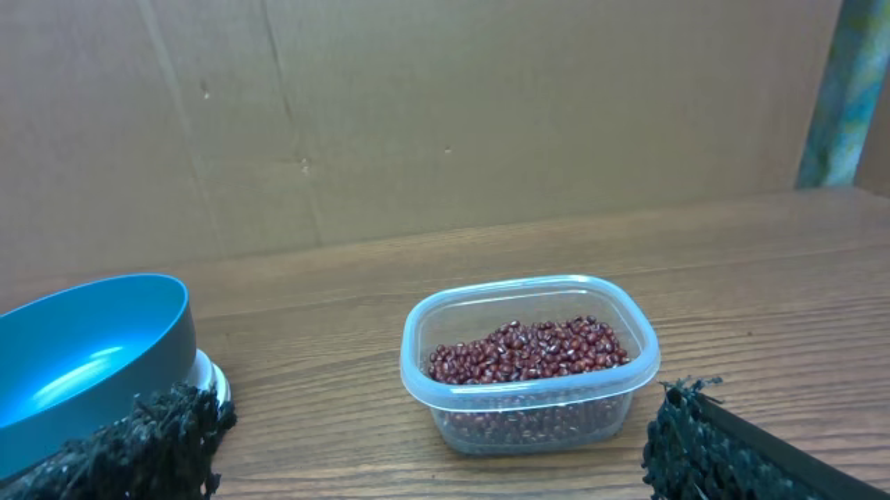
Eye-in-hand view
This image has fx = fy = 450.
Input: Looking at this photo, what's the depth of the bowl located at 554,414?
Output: About 0.264 m
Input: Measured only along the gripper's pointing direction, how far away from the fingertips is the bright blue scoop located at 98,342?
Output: About 0.233 m
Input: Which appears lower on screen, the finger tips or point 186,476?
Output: Point 186,476
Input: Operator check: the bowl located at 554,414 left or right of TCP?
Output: Right
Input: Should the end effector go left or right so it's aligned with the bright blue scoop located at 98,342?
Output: Left
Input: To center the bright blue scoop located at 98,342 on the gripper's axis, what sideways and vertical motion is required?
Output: Left 0.288 m, down 0.156 m
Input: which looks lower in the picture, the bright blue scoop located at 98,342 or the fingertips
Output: The fingertips
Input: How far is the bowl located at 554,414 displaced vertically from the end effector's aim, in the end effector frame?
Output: Down 0.128 m
